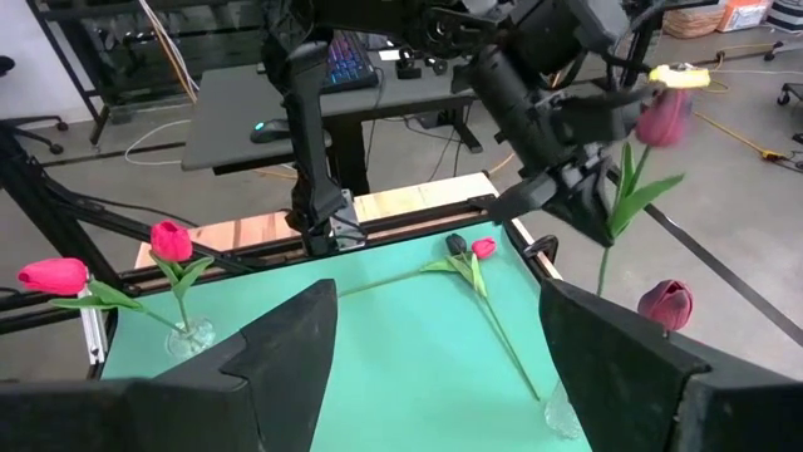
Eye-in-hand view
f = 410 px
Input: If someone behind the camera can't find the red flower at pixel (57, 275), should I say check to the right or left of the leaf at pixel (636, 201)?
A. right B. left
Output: B.
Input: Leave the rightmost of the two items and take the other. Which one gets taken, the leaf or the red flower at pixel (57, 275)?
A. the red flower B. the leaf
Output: A.
